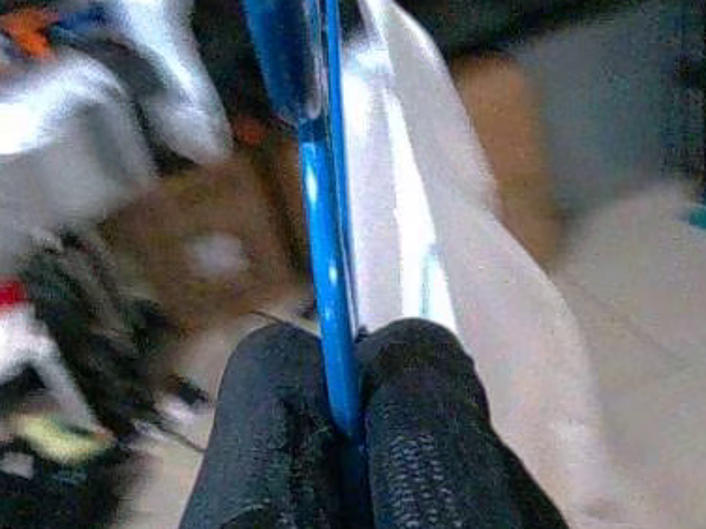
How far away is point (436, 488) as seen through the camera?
64mm

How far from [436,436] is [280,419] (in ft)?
0.049

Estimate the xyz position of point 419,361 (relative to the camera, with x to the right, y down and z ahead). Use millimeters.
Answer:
(7, 10, 82)

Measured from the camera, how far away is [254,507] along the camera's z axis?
2.44 inches

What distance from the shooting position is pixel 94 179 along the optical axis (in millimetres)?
239

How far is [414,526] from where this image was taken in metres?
0.061

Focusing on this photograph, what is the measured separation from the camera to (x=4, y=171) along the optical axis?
22.7 centimetres

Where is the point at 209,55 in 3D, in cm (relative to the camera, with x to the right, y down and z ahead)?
(-4.0, -5.8, 21.2)

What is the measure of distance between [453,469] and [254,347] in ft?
0.102

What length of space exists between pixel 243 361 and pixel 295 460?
0.069 feet

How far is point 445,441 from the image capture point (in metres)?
0.069

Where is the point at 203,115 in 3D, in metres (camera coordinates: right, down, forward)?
(-0.045, -0.045, 0.229)

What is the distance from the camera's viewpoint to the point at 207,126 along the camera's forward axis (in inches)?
9.08

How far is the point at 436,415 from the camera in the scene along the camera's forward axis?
0.072 m

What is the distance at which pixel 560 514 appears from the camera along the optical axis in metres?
0.073

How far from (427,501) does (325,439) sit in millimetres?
13
